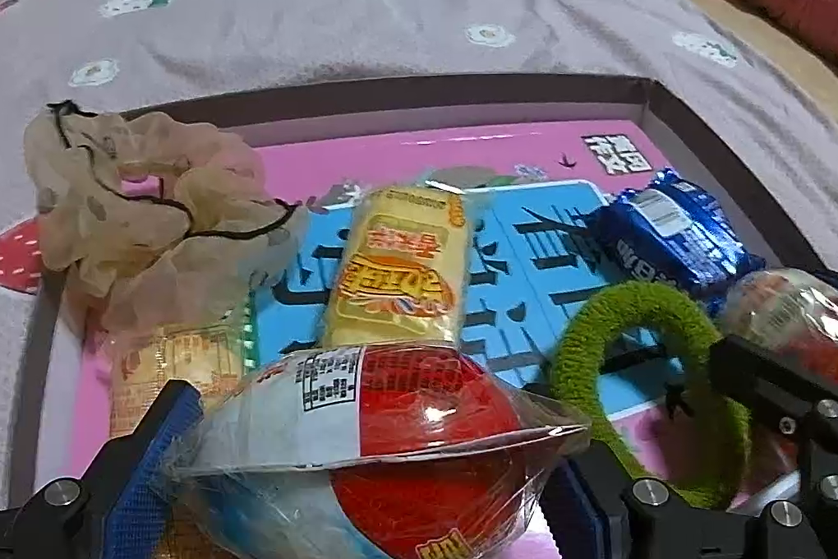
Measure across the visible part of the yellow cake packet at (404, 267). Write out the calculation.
Real size ≈ 3.9 cm
Opposite edges: (342, 259), (467, 276)
Size in pixels = √((467 - 342)² + (276 - 259)²) = 126 px
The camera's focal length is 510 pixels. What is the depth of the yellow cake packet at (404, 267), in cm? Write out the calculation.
Distance from the camera = focal length × real size / size in pixels = 510 × 3.9 / 126 = 15.8 cm
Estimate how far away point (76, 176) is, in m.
0.143
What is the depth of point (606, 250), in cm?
19.3
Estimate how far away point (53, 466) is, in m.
0.124
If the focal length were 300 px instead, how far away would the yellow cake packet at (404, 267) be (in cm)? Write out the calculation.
Distance from the camera = focal length × real size / size in pixels = 300 × 3.9 / 126 = 9.3 cm
